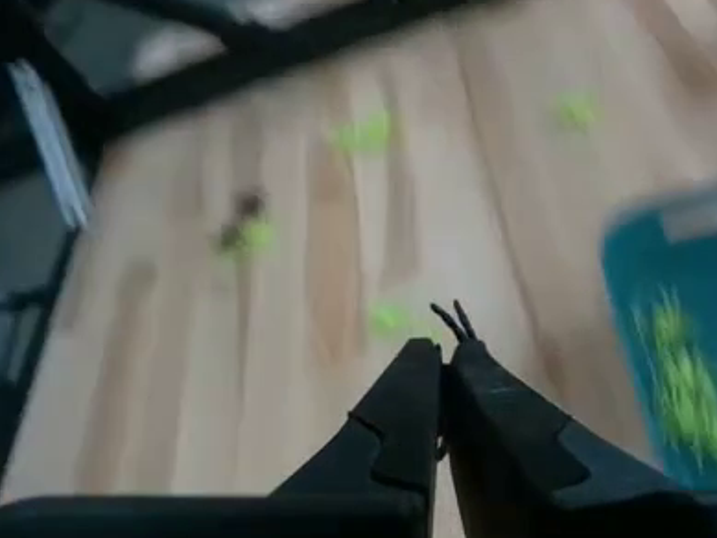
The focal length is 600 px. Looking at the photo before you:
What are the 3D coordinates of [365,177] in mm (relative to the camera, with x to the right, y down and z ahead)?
(6, -70, 462)

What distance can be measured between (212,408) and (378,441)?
345 millimetres

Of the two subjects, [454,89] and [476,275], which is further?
[454,89]

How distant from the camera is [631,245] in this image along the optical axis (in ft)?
0.965

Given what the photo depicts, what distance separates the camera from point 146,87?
647mm

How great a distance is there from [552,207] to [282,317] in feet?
0.633

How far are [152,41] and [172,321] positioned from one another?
457mm

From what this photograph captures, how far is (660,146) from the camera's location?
37.1 cm

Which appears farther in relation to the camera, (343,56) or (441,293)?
(343,56)

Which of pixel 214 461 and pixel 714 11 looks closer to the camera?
pixel 214 461

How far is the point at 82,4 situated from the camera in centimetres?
59.6

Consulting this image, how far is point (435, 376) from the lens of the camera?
89 millimetres

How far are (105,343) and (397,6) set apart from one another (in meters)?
0.386

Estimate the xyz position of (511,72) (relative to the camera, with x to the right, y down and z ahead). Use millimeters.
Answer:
(121, -155, 468)

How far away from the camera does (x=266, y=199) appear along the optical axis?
0.493 m

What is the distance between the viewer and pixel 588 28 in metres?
0.463

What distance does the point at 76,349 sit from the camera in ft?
1.568

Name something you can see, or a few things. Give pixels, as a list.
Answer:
- legs (458, 325)
